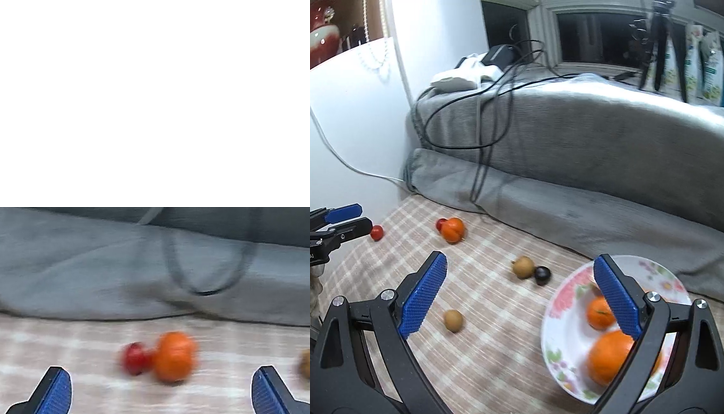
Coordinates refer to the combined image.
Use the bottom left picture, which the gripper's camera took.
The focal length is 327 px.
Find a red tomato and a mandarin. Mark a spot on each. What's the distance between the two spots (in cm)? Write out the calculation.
Red tomato: at (135, 357), depth ≈ 26.0 cm
Mandarin: at (175, 356), depth ≈ 25.2 cm
Offset in the image plane ≈ 3.2 cm
Depth offset = 26.0 - 25.2 = 0.8 cm
Total distance = √(offset in the image plane² + depth offset²) = √(3.2² + 0.8²) = 3.3 cm
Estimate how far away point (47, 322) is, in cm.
29.8
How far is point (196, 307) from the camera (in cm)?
31.6
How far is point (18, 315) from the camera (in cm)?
29.7
